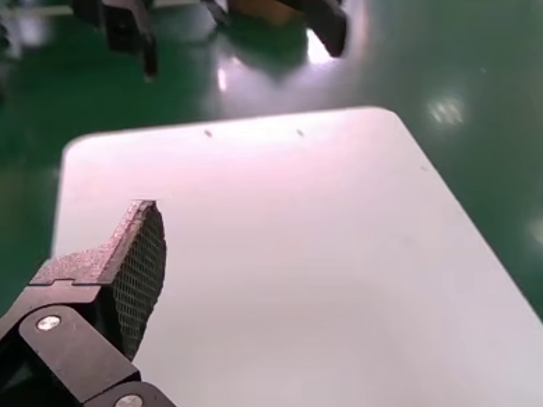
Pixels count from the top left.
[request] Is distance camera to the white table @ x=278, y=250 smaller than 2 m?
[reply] Yep
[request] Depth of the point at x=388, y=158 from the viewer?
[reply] 101.6 cm
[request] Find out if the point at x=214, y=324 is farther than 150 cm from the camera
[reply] Nope
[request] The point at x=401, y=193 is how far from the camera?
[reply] 94.8 cm
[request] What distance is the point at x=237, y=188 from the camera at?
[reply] 95.8 cm
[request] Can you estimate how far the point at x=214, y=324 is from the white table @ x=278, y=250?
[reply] 15.1 cm
